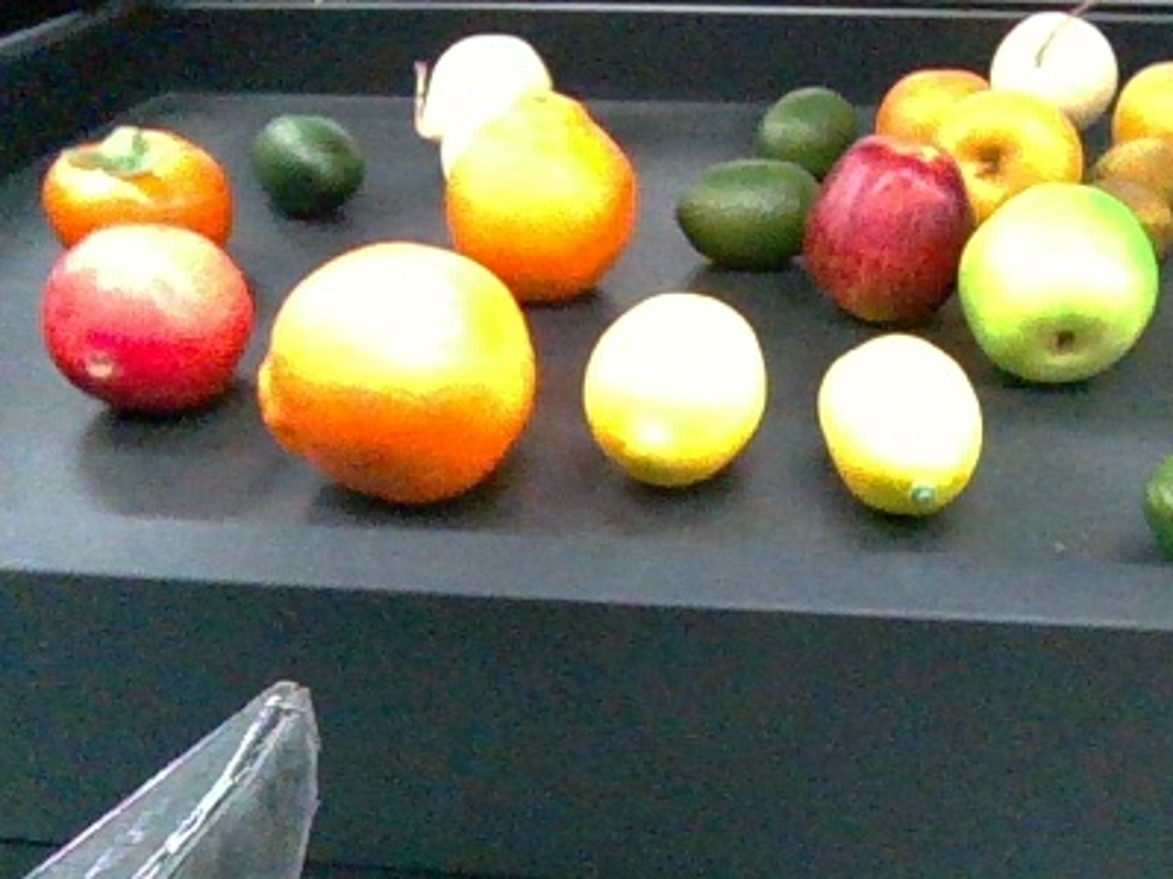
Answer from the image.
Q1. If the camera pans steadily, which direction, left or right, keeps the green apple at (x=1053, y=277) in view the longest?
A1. right

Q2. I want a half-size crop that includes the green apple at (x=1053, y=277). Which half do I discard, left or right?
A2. left

